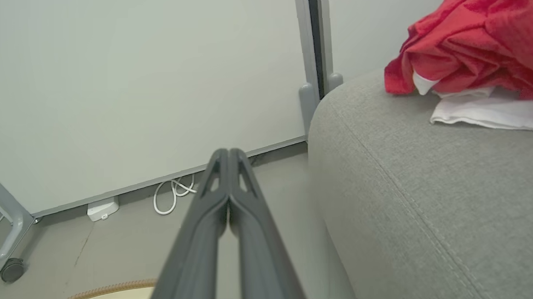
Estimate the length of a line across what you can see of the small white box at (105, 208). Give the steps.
Physical span ≈ 9.9 cm
Edge pixels: (87, 214), (118, 205)
Span in the image = √((118 - 87)² + (214 - 205)²) = 32 px
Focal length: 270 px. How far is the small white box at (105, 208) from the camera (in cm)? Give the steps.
Distance from the camera = focal length · physical span / span in the image = 270 · 9.9 / 32 = 83.5 cm
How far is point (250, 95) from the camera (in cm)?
71.1
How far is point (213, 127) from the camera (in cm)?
75.2
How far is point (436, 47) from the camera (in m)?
0.248
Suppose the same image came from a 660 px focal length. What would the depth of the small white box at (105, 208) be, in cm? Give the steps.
Distance from the camera = focal length · physical span / span in the image = 660 · 9.9 / 32 = 204.2 cm
